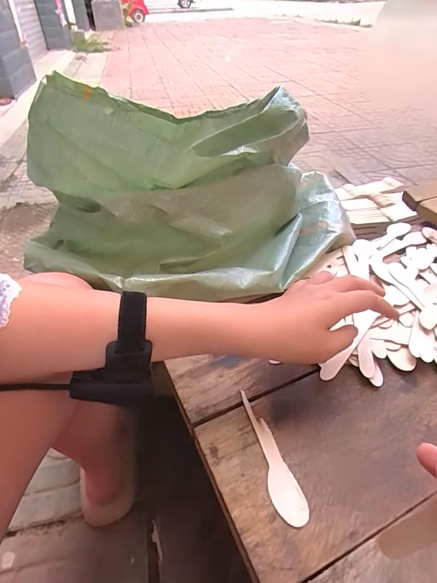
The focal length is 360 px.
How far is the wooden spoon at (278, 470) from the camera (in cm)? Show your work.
Edges: (240, 391), (306, 524)
True span parallel to the image plane ≈ 13.0 cm
Apparent span = √((306 − 240)² + (524 − 391)²) = 148 px
Depth = focal length × true span / apparent span = 360 × 13.0 / 148 = 31.6 cm
